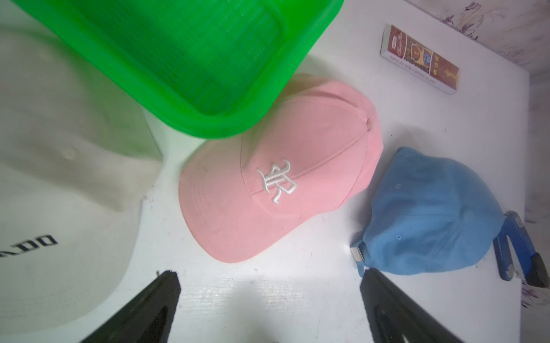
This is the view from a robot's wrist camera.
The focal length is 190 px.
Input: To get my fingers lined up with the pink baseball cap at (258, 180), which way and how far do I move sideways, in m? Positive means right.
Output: -0.015
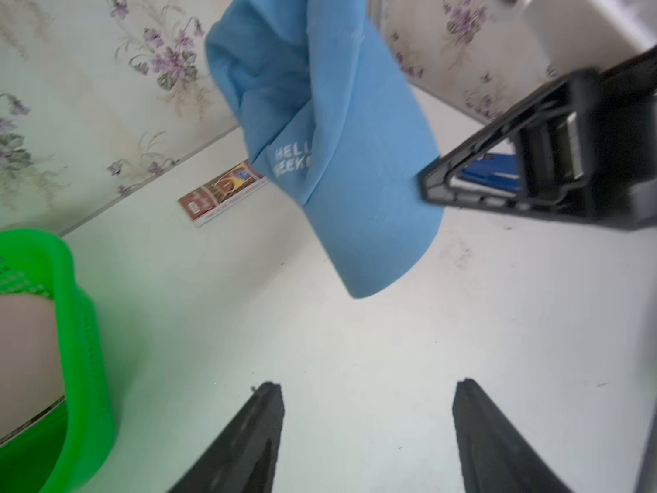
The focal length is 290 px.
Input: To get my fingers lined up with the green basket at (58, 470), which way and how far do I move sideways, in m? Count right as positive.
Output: -0.223
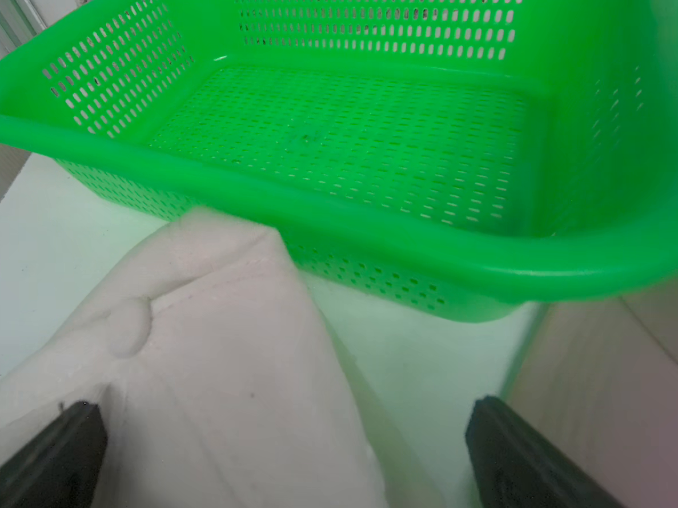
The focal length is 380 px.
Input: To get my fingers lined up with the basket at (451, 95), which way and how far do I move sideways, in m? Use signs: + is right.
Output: 0.124
